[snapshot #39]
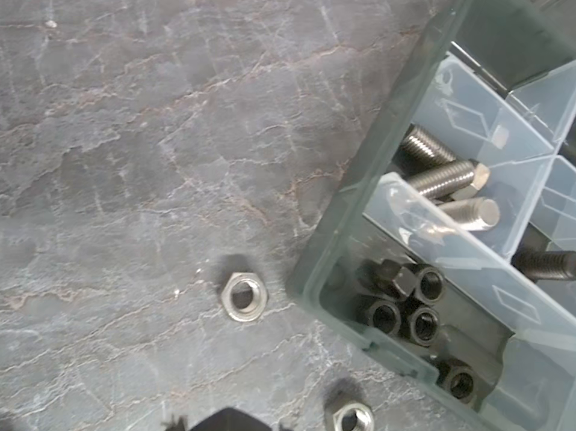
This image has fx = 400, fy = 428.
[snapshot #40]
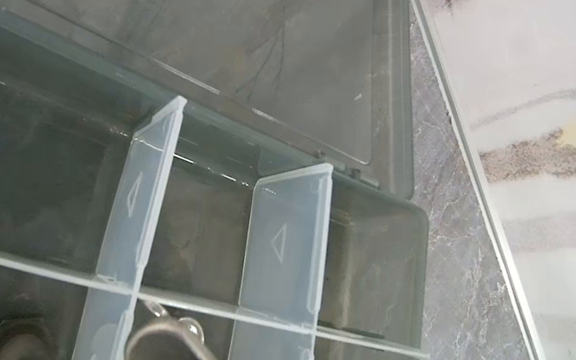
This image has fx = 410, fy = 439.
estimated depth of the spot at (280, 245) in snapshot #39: 22.9 cm
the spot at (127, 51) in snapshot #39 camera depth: 20.7 cm
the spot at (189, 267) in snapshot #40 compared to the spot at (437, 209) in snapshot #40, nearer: The spot at (189, 267) in snapshot #40
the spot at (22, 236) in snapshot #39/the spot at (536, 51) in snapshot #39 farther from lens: The spot at (536, 51) in snapshot #39
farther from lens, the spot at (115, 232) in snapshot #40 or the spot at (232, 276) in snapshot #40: The spot at (232, 276) in snapshot #40
